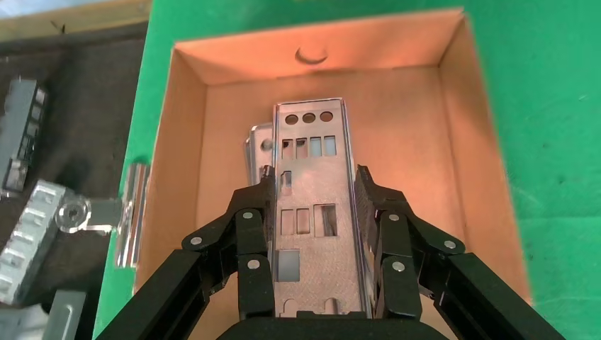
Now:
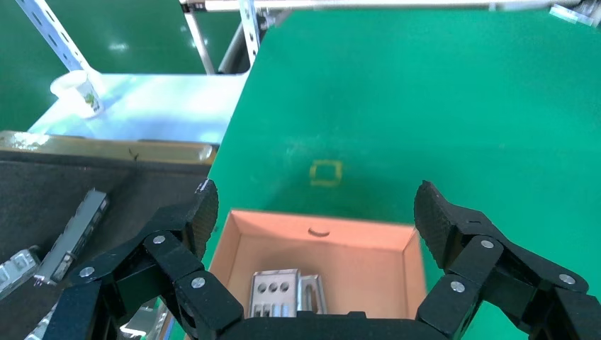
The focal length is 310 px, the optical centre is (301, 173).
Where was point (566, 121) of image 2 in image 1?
out of view
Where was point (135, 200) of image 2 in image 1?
[80, 84]
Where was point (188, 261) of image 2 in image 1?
on the gripper
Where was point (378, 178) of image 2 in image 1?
out of view
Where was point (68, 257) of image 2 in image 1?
[17, 164]
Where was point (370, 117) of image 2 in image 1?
out of view
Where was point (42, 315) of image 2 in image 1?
[13, 228]
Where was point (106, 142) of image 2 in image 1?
[18, 16]
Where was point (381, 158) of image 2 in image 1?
out of view
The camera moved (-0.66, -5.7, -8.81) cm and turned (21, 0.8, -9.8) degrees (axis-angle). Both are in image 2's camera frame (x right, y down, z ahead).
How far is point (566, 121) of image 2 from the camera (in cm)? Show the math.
Match in image 1: out of view, so can't triangulate
Estimated depth ≈ 40.3 cm
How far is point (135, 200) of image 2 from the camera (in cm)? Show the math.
Match in image 1: (80, 84)
Lens distortion: small
Corrected for the turn = (80, 84) rotated by (-21, -0.8, 9.8) degrees = (94, 164)
Parallax in x = 94 - 135 = -41 px
Pixels from centre = 94 - 301 = -207 px
Depth = (focal length · move right - pixels from centre · move ahead) / parallax = (310 · (-0.66) - (-207) · (-8.81)) / (-41) = (-204.6 - 1823.67) / (-41) = -2028.27 / (-41) = 49.5 cm
